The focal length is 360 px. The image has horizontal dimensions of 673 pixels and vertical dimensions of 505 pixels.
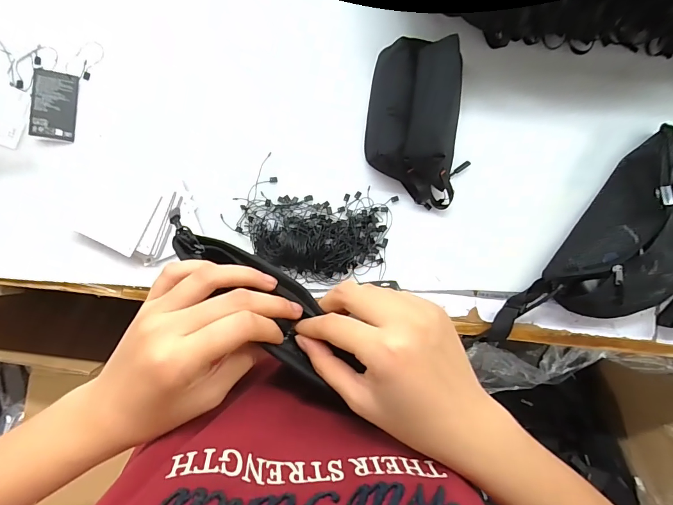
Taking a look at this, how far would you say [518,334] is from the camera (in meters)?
0.507

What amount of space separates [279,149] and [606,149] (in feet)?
1.528

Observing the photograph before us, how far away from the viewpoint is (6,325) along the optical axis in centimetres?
94.0

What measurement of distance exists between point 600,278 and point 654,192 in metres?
0.127

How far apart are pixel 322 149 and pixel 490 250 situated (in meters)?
0.276

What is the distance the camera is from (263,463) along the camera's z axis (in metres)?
0.208

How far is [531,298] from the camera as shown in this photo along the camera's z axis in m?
0.497

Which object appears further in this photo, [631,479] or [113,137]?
[631,479]

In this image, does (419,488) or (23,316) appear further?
(23,316)

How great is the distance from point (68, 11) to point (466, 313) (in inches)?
27.55

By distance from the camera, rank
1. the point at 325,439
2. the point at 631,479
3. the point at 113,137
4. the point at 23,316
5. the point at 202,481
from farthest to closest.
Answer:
the point at 23,316 > the point at 631,479 > the point at 113,137 > the point at 325,439 > the point at 202,481

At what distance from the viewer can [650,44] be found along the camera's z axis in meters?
0.516

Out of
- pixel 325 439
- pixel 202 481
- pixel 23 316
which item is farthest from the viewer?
pixel 23 316

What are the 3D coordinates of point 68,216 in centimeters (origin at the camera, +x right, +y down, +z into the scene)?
(-35.8, -4.8, 48.8)

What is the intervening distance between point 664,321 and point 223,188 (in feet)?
2.096

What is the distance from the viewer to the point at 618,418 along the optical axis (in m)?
0.812

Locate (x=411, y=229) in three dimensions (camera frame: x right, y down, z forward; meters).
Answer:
(0.106, -0.033, 0.512)

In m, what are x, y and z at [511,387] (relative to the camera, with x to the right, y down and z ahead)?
(0.355, 0.275, 0.741)

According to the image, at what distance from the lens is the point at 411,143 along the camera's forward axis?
45.2 centimetres

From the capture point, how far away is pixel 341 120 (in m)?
0.530

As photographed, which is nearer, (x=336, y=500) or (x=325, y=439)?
(x=336, y=500)

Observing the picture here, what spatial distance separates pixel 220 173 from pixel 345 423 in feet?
1.254

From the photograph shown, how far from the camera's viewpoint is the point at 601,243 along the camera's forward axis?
46.2 centimetres
